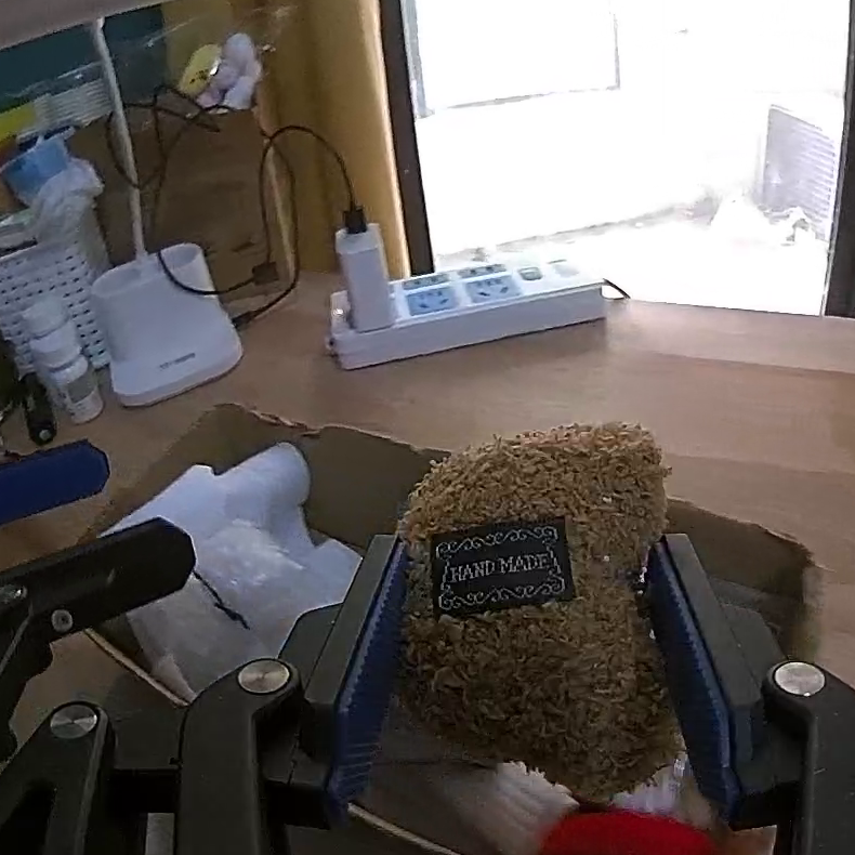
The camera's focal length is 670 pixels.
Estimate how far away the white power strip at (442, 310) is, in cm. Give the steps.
Physical span ≈ 19.0 cm
Opposite edges: (329, 333), (599, 279)
Span in the image = sqrt((599 - 329)^2 + (333 - 279)^2) = 275 px
Depth = focal length * physical span / span in the image = 670 * 19.0 / 275 = 46.3 cm
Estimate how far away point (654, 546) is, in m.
0.116
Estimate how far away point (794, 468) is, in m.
0.328
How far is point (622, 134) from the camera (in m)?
1.680
